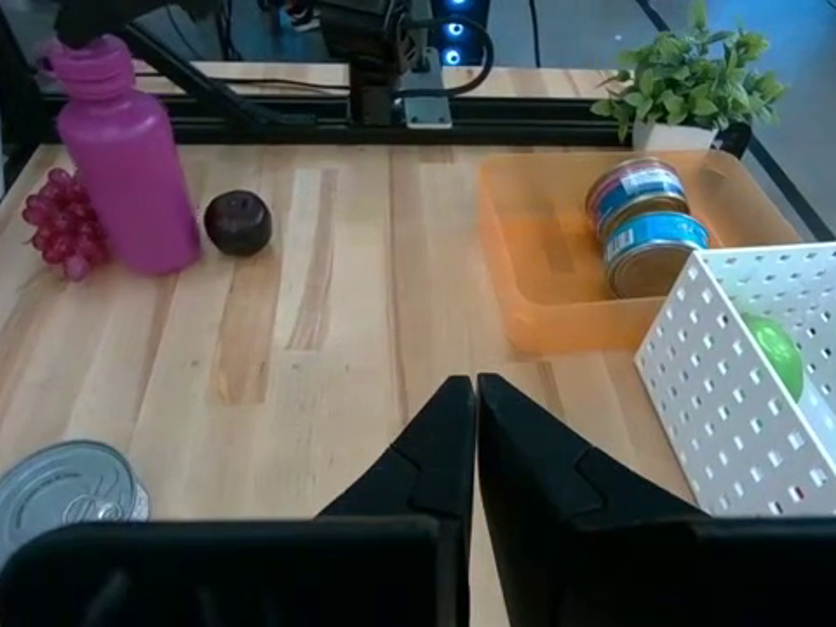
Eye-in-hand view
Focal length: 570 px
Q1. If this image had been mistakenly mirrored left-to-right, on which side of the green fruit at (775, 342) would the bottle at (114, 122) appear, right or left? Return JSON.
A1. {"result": "right"}

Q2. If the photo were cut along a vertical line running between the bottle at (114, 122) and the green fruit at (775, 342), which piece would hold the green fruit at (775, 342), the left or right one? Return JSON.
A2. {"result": "right"}

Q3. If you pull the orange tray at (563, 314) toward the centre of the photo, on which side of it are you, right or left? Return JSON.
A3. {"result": "left"}

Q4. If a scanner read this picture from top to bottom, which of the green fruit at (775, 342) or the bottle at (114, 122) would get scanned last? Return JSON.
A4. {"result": "the green fruit"}

